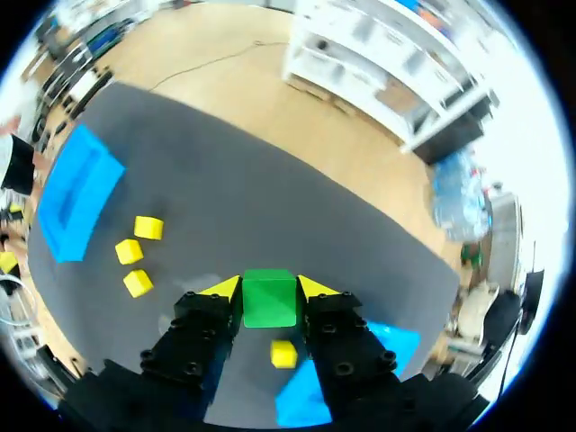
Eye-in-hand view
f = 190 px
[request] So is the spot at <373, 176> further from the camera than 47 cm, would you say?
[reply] yep
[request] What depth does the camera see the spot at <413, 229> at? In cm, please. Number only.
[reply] 112.4
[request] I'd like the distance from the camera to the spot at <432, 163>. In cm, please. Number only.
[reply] 118.2
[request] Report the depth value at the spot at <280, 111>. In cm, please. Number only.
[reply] 116.5
